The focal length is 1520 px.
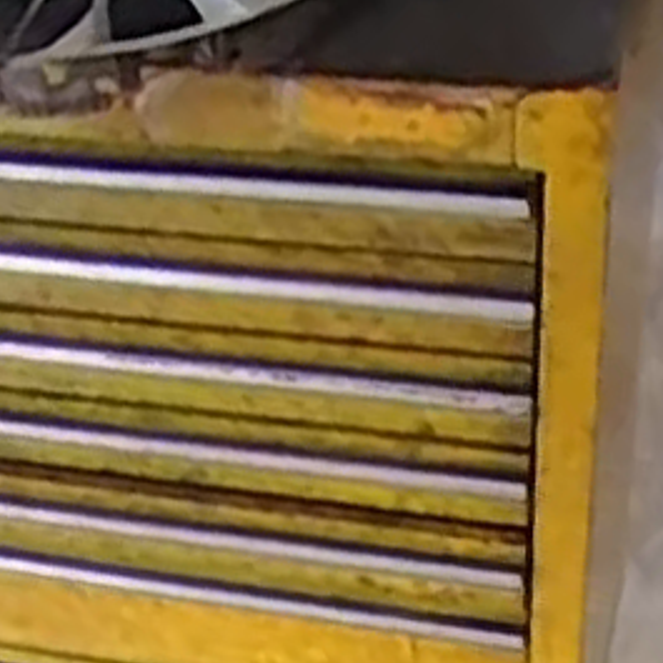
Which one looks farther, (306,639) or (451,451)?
(306,639)

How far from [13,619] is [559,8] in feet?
2.45

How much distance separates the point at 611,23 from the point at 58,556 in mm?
639

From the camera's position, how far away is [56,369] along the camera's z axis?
1.17m

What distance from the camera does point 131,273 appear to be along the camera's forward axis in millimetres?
1073

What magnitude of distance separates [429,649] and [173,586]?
22.3 cm

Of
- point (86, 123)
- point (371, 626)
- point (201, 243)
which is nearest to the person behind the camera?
point (86, 123)

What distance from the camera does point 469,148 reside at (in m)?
0.96

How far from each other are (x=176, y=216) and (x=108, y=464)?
26.2 centimetres

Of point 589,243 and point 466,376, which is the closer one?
point 589,243

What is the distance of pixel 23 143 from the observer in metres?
1.00

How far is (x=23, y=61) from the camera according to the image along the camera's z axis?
0.89 m

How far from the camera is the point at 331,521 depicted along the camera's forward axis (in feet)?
3.82

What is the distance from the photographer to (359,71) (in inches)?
38.01

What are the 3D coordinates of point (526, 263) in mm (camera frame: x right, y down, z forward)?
(127, -43, 1010)

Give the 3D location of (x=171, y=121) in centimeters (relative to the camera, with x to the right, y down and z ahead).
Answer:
(-10.1, -13.1, 97.0)

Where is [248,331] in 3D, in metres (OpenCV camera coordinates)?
(-0.058, 0.000, 1.079)

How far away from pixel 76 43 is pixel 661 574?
129.0 centimetres

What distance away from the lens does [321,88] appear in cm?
97.0

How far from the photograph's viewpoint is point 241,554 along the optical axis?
4.002 feet

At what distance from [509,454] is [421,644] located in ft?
0.74

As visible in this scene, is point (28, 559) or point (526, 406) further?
point (28, 559)

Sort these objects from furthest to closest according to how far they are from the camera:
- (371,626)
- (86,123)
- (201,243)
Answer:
(371,626) → (201,243) → (86,123)
